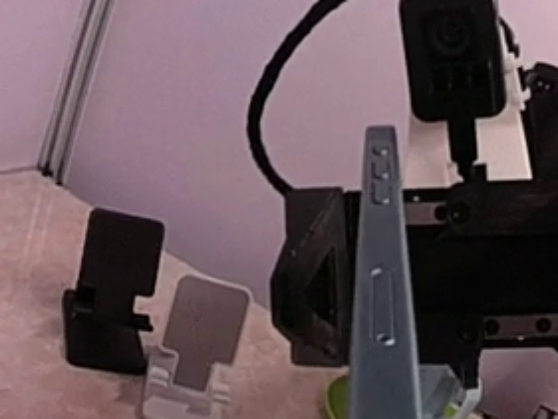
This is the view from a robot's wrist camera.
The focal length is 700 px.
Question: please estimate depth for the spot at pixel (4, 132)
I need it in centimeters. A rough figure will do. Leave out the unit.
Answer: 88

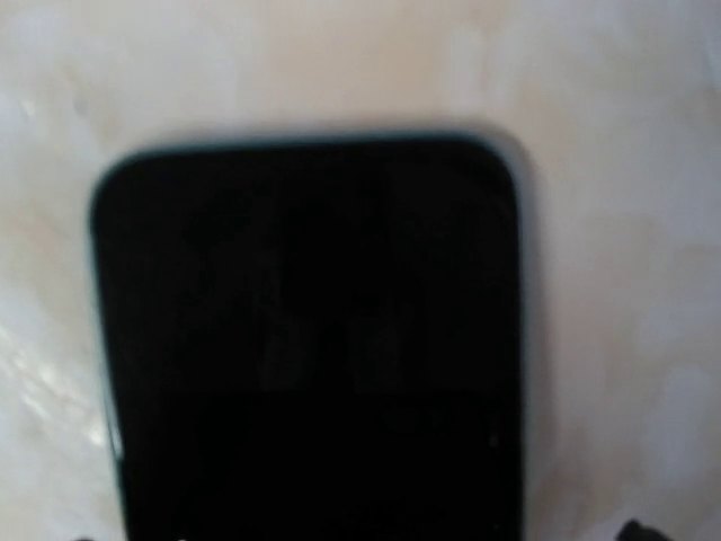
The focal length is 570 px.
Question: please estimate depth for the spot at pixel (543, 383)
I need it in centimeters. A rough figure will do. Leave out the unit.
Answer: 10

